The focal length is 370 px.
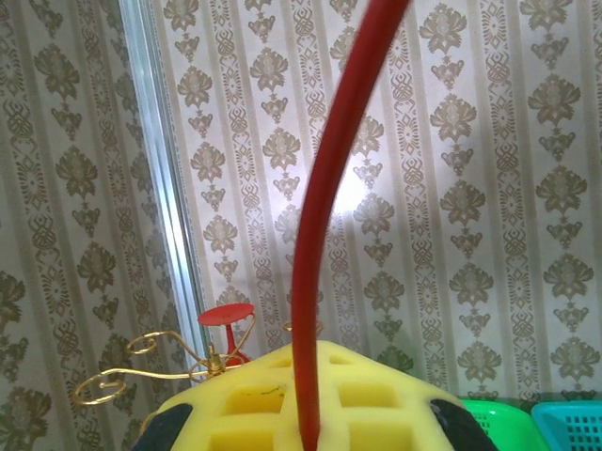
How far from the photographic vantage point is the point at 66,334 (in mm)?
453

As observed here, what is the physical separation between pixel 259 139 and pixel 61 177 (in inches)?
12.01

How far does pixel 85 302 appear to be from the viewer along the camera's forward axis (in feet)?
1.60

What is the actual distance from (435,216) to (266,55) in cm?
39.0

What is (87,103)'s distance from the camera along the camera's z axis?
53.1cm

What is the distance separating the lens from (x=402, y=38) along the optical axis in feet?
1.87

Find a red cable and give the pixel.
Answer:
(315,235)

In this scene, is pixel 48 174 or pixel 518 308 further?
pixel 518 308

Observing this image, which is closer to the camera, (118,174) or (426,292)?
(118,174)

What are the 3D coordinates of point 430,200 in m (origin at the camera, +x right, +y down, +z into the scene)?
(0.205, -0.041, 0.594)

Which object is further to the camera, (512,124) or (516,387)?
(516,387)

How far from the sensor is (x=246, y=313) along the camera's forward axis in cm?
47.7

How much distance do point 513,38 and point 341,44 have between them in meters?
0.26

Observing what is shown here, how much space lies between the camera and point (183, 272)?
673mm

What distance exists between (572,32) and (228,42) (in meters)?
0.53

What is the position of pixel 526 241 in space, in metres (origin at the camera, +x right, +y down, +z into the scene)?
(0.348, 0.023, 0.570)

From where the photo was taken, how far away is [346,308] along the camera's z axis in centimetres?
65.1

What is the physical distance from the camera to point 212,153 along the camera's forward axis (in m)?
0.67
